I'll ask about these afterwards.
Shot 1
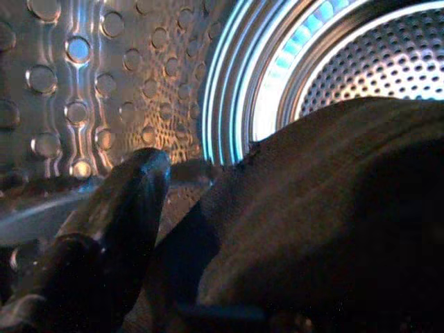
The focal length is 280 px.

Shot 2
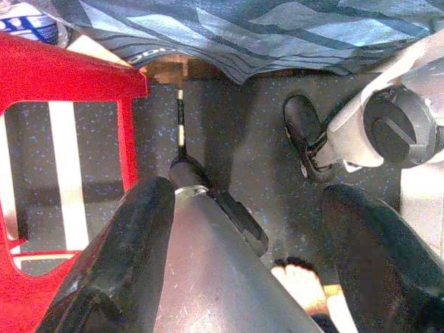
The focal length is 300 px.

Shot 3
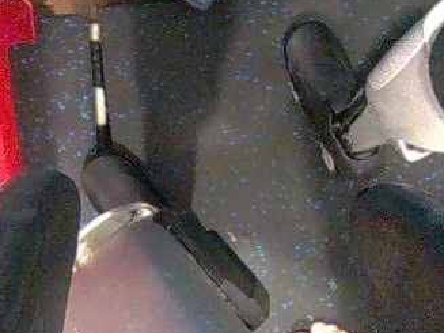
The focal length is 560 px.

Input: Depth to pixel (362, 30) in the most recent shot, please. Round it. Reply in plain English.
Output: 27 inches from the camera.
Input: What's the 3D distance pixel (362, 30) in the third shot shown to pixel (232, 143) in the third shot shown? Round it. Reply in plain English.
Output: About 8 inches apart.
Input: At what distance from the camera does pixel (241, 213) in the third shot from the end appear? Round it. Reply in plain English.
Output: Estimated at 3 inches.
